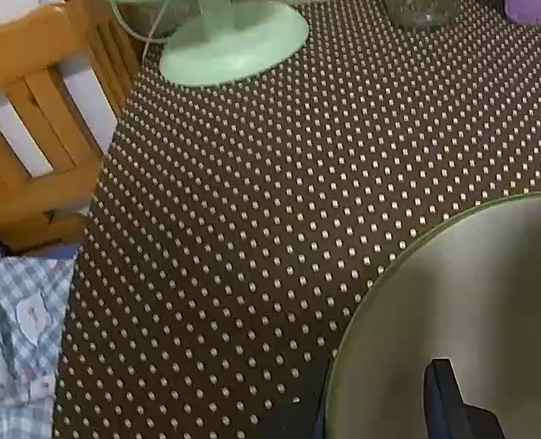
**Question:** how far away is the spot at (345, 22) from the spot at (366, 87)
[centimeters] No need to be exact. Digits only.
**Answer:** 14

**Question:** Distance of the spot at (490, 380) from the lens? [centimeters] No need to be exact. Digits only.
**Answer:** 12

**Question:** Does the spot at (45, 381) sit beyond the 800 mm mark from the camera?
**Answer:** No

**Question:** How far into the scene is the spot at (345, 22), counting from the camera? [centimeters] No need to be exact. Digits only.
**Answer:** 48

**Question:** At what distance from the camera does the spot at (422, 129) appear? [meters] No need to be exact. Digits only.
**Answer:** 0.34

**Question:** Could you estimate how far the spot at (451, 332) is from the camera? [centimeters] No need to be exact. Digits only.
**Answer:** 12

